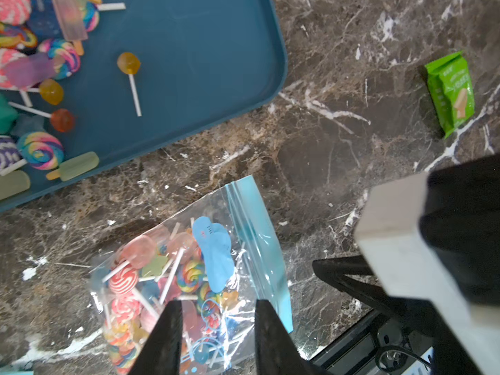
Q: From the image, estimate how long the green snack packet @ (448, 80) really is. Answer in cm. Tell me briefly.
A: About 7.4 centimetres, I think.
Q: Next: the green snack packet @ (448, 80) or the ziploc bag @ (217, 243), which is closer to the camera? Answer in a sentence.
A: The ziploc bag is in front.
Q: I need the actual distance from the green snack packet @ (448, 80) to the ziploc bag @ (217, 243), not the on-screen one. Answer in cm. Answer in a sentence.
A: I'd say 30.0 centimetres.
